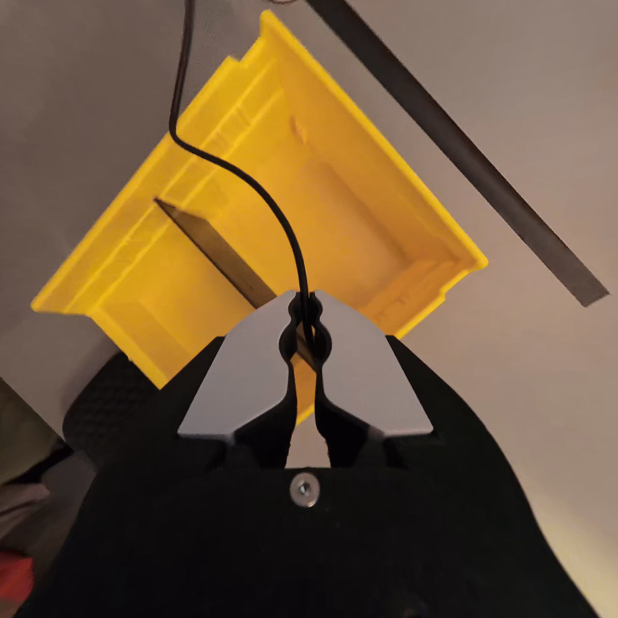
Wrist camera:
The real-world distance between the yellow bin located at (418, 214) and the point at (510, 299) is approximately 16cm.
From where the picture was taken, the yellow bin located at (418, 214) is about 19cm away.
The real-world distance between the point at (424, 284) and the point at (158, 2) is approximately 38cm.
Of the pair the point at (106, 138) and the point at (424, 284), the one farther out is the point at (106, 138).
Between the point at (50, 273) and the point at (396, 227), the one lying at greater depth is the point at (50, 273).
The distance between the camera and the point at (510, 299) comes out to 26cm.
Along the camera's viewing axis, the point at (158, 2) is 26cm out.
From where the picture was taken, the point at (471, 389) is about 28cm away.
